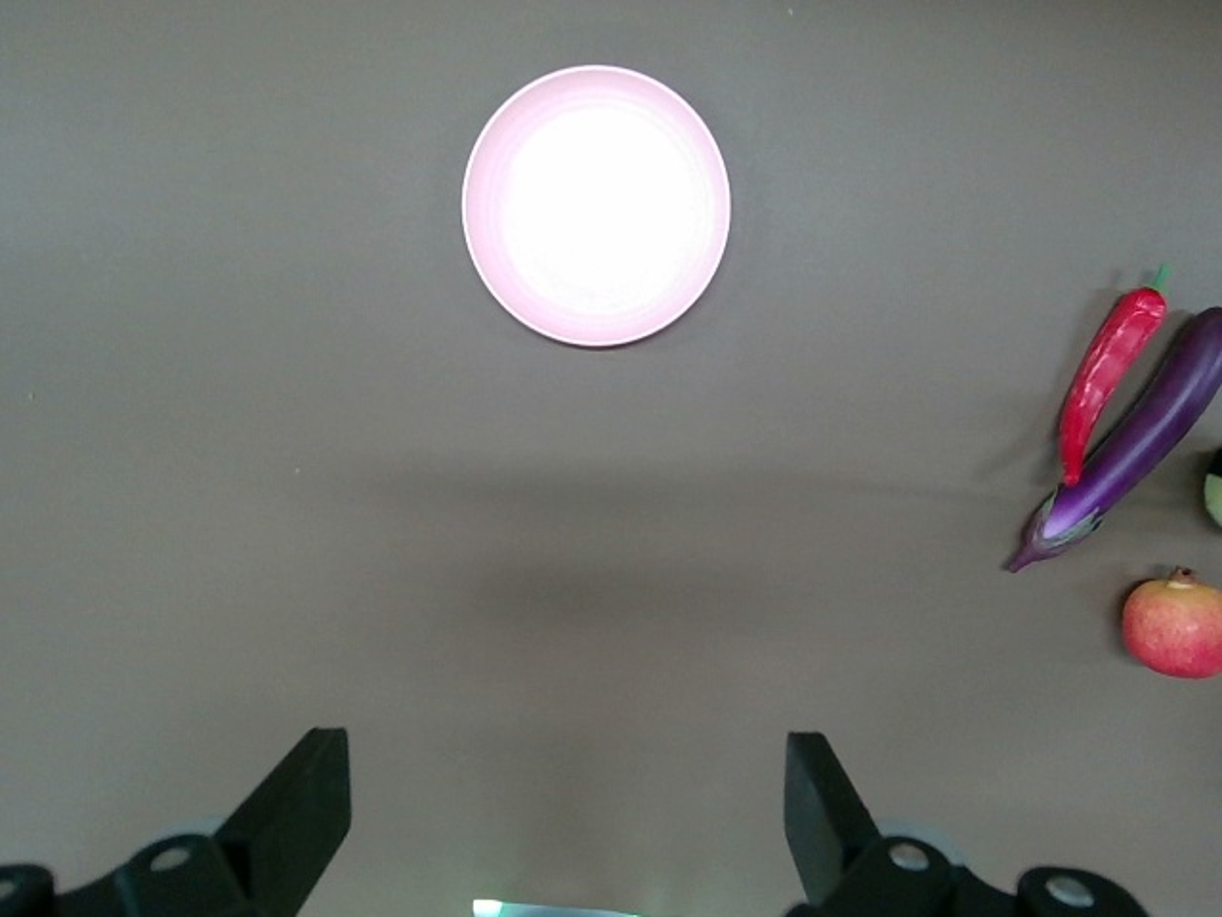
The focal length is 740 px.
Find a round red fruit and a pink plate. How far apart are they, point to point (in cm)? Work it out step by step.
Round red fruit: pixel (1173, 627), depth ≈ 56.9 cm
Pink plate: pixel (598, 205), depth ≈ 55.4 cm
Gap in the image plane ≈ 54.9 cm
Depth gap = 56.9 − 55.4 = 1.5 cm
Distance = √(gap in the image plane² + depth gap²) = √(54.9² + 1.5²) = 54.9 cm
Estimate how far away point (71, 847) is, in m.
0.685
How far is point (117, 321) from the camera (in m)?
0.586
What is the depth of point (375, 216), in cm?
56.7
